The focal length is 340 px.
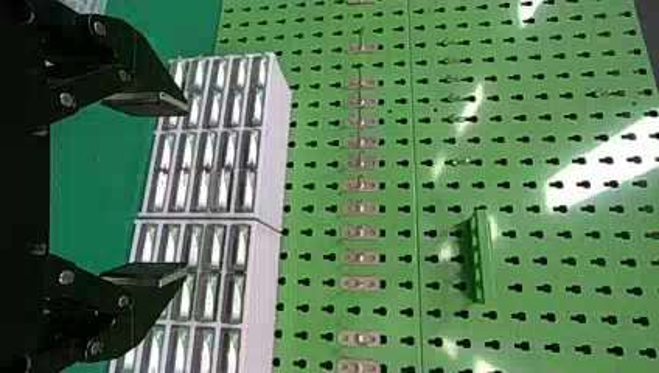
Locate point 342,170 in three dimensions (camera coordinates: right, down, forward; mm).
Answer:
(25, -42, 727)

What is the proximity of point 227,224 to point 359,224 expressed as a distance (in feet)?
0.87

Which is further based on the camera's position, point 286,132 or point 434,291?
point 286,132

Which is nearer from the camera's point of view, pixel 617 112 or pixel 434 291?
pixel 434 291

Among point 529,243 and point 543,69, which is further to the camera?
point 543,69

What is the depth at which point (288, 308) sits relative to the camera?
2.158 feet

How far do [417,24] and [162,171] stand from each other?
665mm

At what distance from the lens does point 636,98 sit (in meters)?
0.69

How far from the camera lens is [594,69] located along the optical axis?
2.349 ft

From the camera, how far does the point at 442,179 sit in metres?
0.69

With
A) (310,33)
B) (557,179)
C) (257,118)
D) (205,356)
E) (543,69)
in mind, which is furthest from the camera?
(310,33)

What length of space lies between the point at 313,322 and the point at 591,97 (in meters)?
0.76

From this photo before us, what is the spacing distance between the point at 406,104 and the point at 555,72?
0.33m

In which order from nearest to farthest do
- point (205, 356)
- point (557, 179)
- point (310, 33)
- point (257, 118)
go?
point (205, 356), point (257, 118), point (557, 179), point (310, 33)

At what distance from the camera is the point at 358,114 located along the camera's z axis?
0.76 metres

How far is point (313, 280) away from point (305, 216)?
13.1 cm

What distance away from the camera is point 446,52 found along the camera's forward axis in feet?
2.55

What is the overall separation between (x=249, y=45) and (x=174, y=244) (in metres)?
0.55

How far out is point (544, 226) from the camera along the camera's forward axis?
0.64 meters

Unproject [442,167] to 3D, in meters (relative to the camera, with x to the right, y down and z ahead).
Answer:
(0.232, -0.047, 0.699)

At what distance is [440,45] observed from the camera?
31.32 inches

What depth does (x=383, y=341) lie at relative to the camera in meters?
0.64

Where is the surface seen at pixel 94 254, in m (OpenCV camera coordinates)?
(-0.357, 0.097, 0.501)
